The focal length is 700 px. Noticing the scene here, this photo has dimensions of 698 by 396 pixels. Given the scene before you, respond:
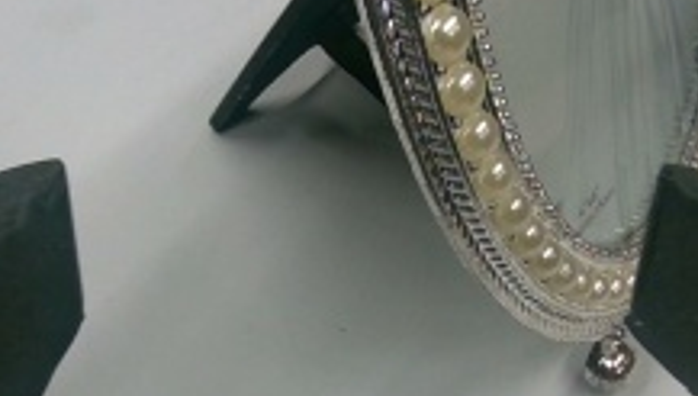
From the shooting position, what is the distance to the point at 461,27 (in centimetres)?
9.6

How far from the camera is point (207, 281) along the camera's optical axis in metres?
0.172

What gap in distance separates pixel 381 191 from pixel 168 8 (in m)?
0.110

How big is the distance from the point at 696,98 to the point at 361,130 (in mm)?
87

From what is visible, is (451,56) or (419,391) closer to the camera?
(451,56)

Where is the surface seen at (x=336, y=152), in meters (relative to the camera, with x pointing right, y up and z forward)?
(-0.004, 0.013, 0.201)

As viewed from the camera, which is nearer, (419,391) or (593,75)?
(593,75)

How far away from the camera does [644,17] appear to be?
14.0cm

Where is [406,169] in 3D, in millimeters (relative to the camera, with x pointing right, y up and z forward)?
(16, 8, 198)

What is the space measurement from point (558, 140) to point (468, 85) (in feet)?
0.107

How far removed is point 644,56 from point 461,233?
0.063 metres

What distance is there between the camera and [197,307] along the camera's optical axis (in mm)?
168

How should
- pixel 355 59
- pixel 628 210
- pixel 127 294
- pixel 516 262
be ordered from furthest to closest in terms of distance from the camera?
pixel 355 59 → pixel 127 294 → pixel 628 210 → pixel 516 262

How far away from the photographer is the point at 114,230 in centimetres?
18.2

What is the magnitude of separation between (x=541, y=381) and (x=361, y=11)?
0.327 feet

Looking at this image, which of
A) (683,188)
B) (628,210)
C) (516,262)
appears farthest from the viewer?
(628,210)

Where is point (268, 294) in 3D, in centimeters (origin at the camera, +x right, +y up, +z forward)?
(-2.0, -2.4, 17.0)

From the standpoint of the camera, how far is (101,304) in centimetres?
16.8

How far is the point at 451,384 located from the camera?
0.511 feet

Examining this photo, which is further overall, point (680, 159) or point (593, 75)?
point (680, 159)

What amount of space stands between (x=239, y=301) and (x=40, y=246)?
88 millimetres

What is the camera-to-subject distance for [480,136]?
4.01 inches

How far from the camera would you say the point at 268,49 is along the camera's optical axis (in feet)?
0.615
